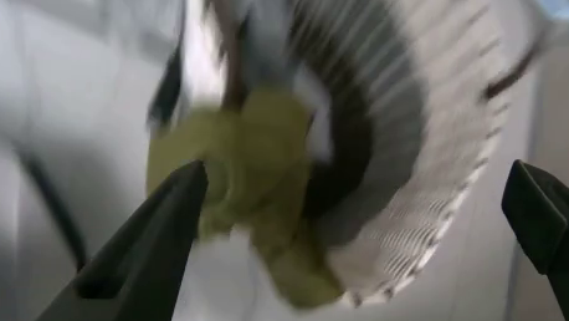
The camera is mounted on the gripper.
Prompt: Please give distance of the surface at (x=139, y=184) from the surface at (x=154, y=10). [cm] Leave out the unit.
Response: 44.0

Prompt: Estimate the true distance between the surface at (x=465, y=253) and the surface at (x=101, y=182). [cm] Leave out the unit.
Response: 77.3

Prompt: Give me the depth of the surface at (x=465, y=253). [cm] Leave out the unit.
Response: 88.5

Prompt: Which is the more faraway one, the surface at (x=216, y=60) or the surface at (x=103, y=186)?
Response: surface at (x=103, y=186)

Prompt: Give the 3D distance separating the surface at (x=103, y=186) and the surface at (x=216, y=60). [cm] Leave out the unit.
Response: 49.4

